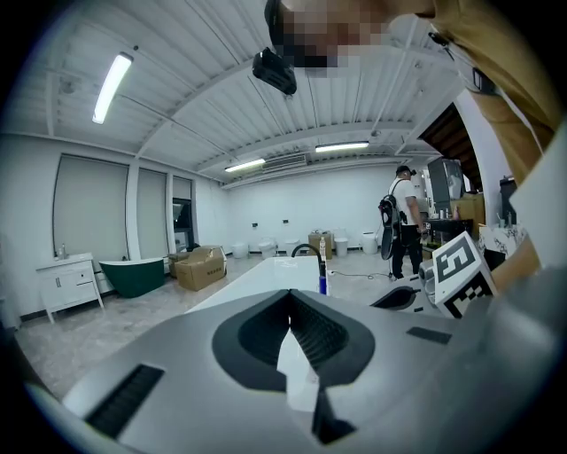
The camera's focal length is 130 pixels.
Question: What's the distance from my viewpoint to point (229,276) in m? Tell me briefly.
Answer: About 2.53 m.

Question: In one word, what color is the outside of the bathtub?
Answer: Green

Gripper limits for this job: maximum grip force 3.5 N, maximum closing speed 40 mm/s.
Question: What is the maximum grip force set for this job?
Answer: 3.5 N

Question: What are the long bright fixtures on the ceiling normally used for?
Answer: Lighting the room

Question: How far apart are the spot located at (322,285) and point (256,232) in real space, point to point in m? Tell me briefly.
Answer: About 3.95 m, straight-line.

Question: Give me the depth of the spot located at (322,285). I need it in m. Tell me briefly.
Answer: Approximately 0.56 m.

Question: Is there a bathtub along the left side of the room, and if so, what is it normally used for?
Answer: Yes, for bathing

